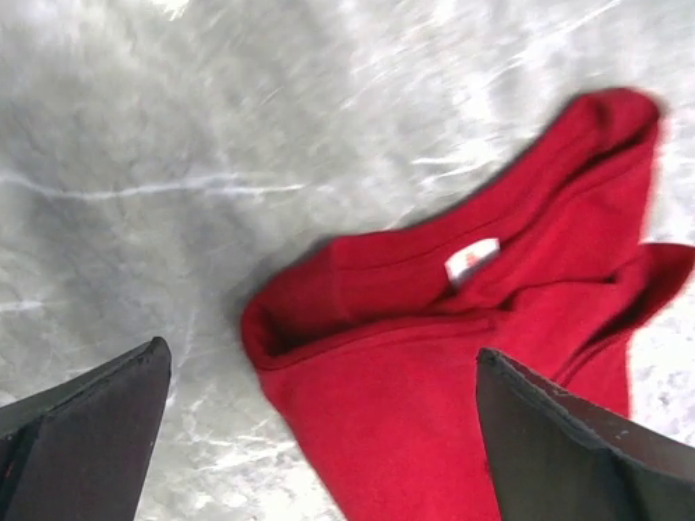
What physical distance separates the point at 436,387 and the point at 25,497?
21.9 centimetres

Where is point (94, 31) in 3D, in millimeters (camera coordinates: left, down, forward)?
(72, -65, 157)

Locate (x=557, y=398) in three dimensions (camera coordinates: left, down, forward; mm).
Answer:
(-40, 27, 104)

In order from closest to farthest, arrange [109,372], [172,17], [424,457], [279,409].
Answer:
[109,372]
[172,17]
[279,409]
[424,457]

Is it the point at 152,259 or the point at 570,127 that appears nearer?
the point at 152,259

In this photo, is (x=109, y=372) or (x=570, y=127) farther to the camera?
(x=570, y=127)

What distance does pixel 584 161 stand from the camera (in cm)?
25.9

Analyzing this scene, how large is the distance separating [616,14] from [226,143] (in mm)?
178

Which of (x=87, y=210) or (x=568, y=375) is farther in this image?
(x=568, y=375)

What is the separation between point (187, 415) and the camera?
0.741 ft

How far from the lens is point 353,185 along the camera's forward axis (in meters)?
0.22

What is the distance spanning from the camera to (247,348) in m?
0.21

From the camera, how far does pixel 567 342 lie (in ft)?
1.01

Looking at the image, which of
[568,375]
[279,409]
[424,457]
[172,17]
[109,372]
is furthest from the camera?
[568,375]

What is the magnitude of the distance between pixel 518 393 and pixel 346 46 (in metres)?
0.13

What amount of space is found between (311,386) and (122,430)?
0.414ft

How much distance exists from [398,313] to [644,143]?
141 mm

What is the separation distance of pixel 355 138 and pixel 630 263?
188mm

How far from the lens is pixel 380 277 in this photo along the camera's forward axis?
236 millimetres

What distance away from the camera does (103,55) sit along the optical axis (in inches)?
6.32

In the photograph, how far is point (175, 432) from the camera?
8.93 inches

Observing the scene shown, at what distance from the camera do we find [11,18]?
14.7 cm

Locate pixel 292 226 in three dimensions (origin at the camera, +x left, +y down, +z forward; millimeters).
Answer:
(21, -13, 212)
